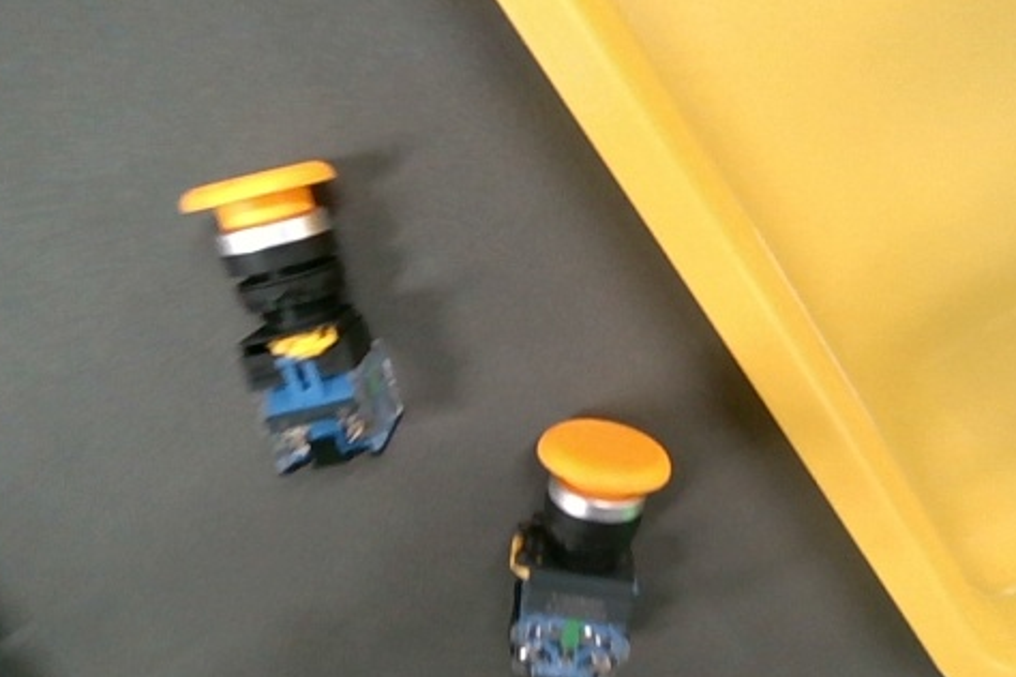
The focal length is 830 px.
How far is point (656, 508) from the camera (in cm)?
27.1
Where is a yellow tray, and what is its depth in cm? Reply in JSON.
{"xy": [929, 157], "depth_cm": 23.0}
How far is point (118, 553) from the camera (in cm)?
27.4
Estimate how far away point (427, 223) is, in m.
0.237
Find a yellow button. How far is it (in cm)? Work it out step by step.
Position in the image: (601, 457)
Opposite edges: (541, 458), (669, 458)
Apparent size = 669 - 541 = 128 px
Real size: about 3.8 cm
Depth = focal length * real size / apparent size = 830 * 3.8 / 128 = 24.6 cm
